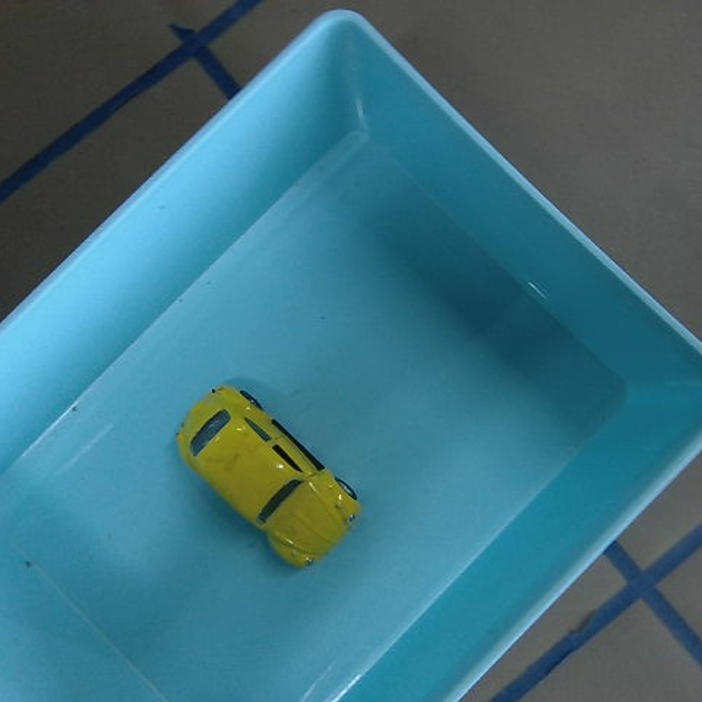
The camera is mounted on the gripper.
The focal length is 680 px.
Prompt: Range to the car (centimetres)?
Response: 33.9

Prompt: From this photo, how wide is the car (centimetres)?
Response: 4.7

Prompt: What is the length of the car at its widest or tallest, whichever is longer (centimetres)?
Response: 10.6

